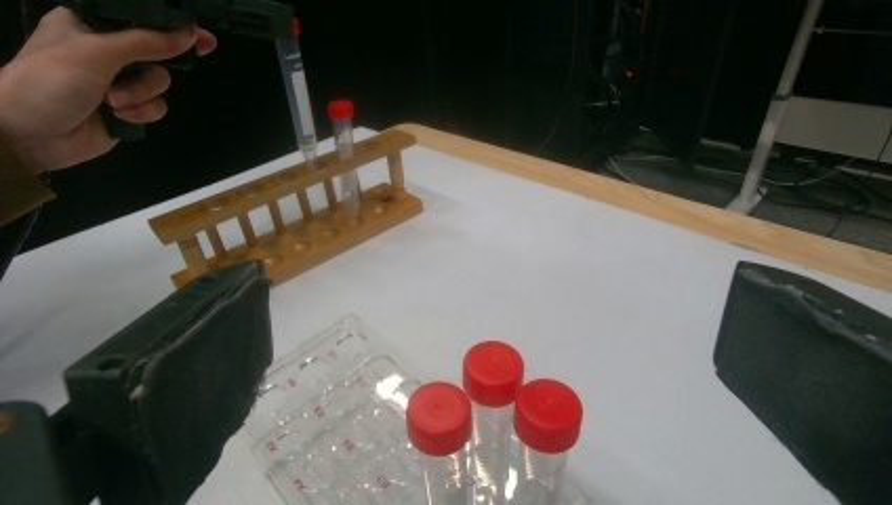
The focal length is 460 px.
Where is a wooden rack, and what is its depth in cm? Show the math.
Location: (306, 240)
Edges: (185, 261), (402, 181)
Size in the image = sqrt((402 - 185)**2 + (261 - 181)**2) = 231 px
Physical size ~ 21.6 cm
Depth = focal length * physical size / size in the image = 460 * 21.6 / 231 = 43.0 cm
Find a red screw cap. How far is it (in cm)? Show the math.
Location: (550, 405)
Edges: (544, 450), (552, 379)
Size in the image = sqrt((552 - 544)**2 + (450 - 379)**2) = 71 px
Physical size ~ 2.2 cm
Depth = focal length * physical size / size in the image = 460 * 2.2 / 71 = 14.3 cm
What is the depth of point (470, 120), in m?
1.76
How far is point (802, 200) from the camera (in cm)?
161.7
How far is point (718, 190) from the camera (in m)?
1.73
